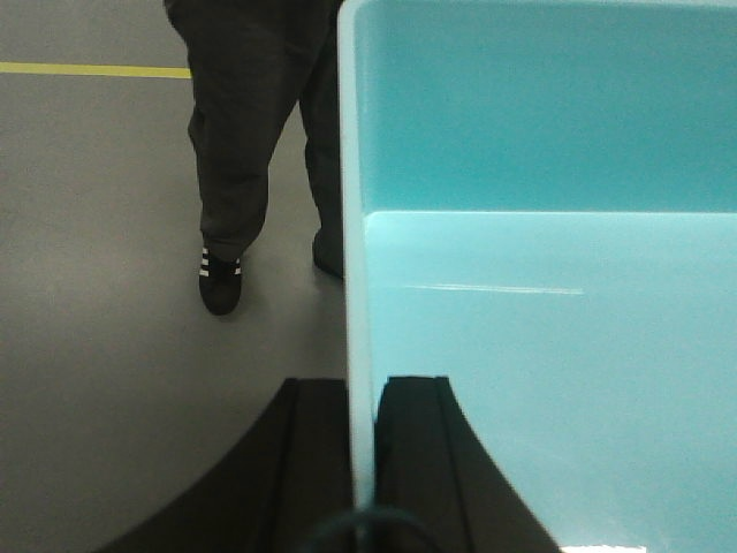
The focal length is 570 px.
Compute the depth of the point at (511, 410) in camera coordinates. Measure in cm.
22 centimetres
Report the depth value at the point at (431, 528). Measure in cm.
7 centimetres
From this vantage point, how far off is the point at (283, 489)? Measure in cm.
8 centimetres
Need the farther of the point at (352, 323) and the point at (299, 54) from the camera.
the point at (299, 54)
depth of the point at (587, 460)
Measure in cm.
21 centimetres
From where this photo was taken, how far away is the point at (382, 416)? Measure in cm.
10 centimetres
